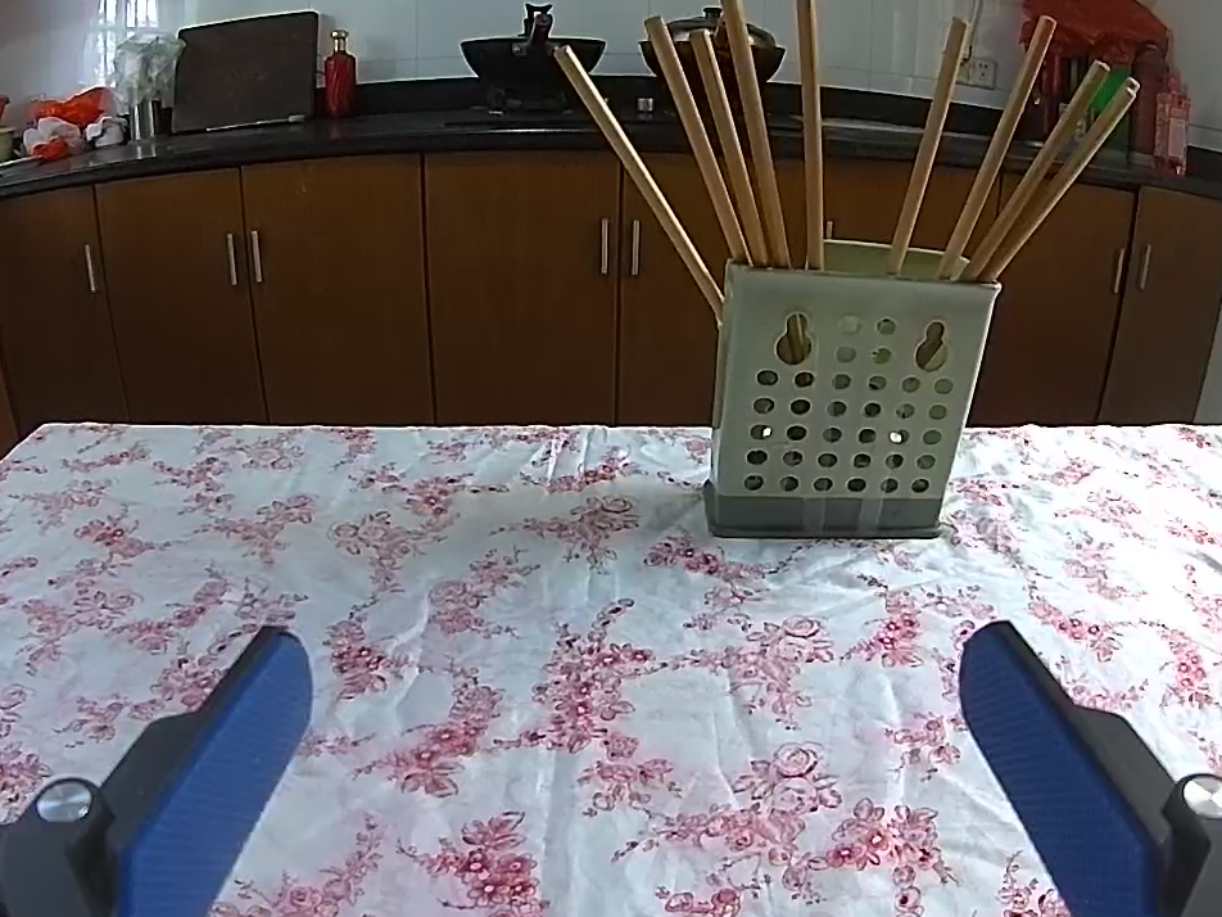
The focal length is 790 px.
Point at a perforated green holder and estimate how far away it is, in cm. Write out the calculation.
Position in the image: (838, 439)
Endpoints: (839, 537), (865, 244)
Apparent size = √((865 - 839)² + (537 - 244)²) = 294 px
Physical size ≈ 15.7 cm
Distance = focal length × physical size / apparent size = 790 × 15.7 / 294 = 42.2 cm
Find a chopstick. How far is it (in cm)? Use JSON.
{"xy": [611, 132], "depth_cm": 31.0}
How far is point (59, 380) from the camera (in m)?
1.511
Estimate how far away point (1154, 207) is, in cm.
152.1
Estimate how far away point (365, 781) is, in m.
0.244
